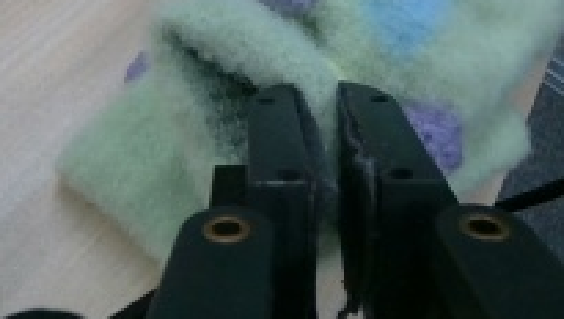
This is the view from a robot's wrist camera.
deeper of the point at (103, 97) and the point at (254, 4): the point at (103, 97)
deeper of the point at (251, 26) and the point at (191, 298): the point at (251, 26)
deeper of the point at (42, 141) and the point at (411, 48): the point at (42, 141)
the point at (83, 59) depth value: 170 millimeters
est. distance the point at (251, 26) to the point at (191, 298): 59 millimeters
